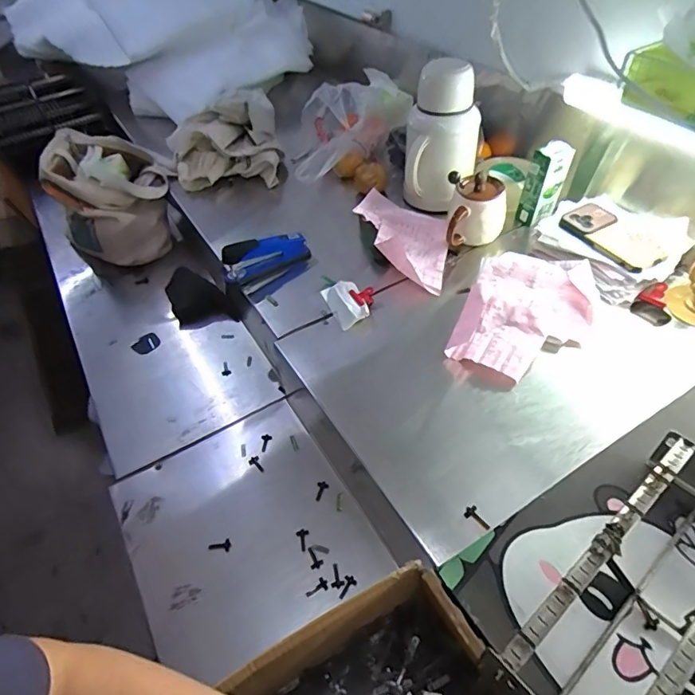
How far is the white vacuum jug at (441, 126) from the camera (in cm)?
84.8
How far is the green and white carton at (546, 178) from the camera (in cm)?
85.0
